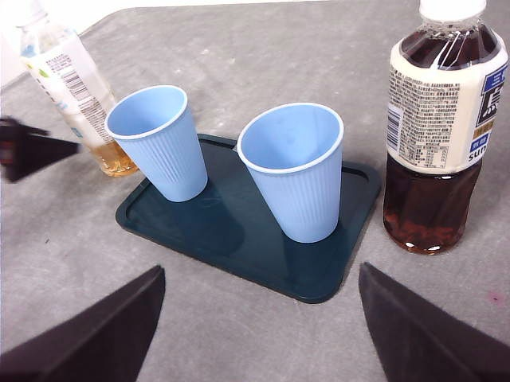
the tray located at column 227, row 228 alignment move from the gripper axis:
Left: 3.5 centimetres / down: 9.6 centimetres.
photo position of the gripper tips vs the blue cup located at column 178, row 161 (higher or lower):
Lower.
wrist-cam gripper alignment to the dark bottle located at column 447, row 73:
Right: 9.5 centimetres / up: 6.1 centimetres.
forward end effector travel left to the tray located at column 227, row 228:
22.0 centimetres.
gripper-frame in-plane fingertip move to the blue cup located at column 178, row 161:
Left: 8.3 centimetres / down: 3.0 centimetres.
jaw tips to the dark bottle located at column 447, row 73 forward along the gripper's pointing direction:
9.1 centimetres.
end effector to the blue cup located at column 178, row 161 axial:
23.9 centimetres.
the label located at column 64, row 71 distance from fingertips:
33.3 centimetres.
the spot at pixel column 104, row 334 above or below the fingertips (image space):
Below.
